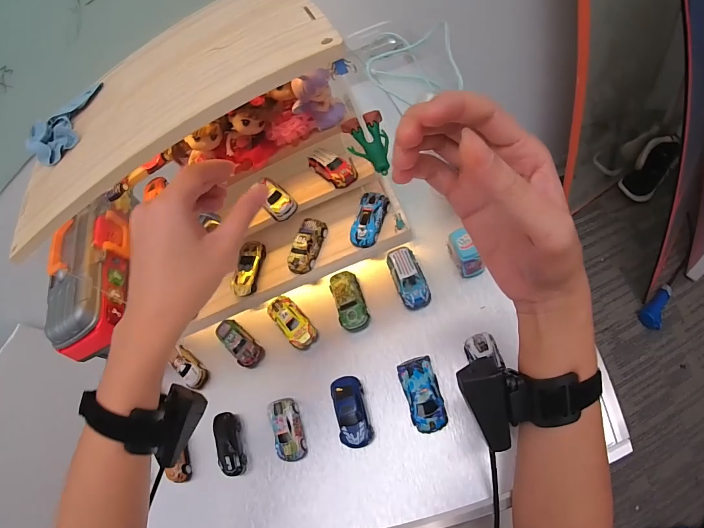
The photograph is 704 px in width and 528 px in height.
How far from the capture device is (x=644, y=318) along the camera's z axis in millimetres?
915

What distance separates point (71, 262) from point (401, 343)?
418 mm

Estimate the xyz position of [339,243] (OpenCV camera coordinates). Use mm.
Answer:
(-14, -22, 442)

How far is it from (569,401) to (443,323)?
172 mm

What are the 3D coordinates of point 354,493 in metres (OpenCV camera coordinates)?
(0.005, 0.215, 0.329)

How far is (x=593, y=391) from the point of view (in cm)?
23.1

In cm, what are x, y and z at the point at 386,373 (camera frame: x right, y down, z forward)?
(3.4, 10.7, 37.7)

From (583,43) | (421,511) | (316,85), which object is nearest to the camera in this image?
(421,511)

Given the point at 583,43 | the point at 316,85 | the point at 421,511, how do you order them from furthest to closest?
1. the point at 583,43
2. the point at 316,85
3. the point at 421,511

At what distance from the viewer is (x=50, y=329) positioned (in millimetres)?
368

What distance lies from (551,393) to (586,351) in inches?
1.46

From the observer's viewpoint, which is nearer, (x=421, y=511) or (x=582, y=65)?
(x=421, y=511)

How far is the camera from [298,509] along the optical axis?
0.333 metres

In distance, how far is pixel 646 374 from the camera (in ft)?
2.862

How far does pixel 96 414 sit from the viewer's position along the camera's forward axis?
0.230 metres

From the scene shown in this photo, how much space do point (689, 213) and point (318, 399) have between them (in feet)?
4.535

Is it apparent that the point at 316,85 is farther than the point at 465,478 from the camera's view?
Yes

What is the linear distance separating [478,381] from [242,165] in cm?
33.0

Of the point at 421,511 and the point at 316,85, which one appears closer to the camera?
the point at 421,511

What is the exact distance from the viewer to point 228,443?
1.213 feet

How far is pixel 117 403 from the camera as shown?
8.96 inches

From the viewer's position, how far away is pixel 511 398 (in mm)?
259

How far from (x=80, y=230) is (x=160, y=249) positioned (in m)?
0.306
